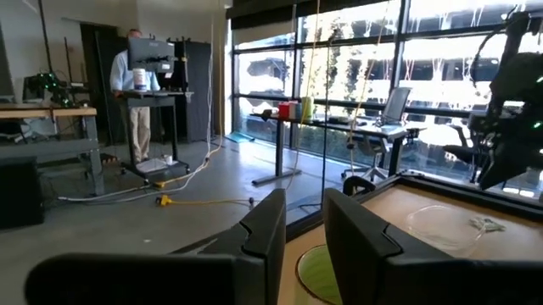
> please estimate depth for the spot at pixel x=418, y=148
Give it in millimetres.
roughly 3144 mm
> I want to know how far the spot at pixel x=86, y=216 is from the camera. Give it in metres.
roughly 2.276 m
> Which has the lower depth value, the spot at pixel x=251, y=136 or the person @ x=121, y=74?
the person @ x=121, y=74
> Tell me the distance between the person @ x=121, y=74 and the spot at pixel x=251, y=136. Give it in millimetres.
roughly 2671 mm
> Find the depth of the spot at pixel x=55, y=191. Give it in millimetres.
roughly 2655 mm
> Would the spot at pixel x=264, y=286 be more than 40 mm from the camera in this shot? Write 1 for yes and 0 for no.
1
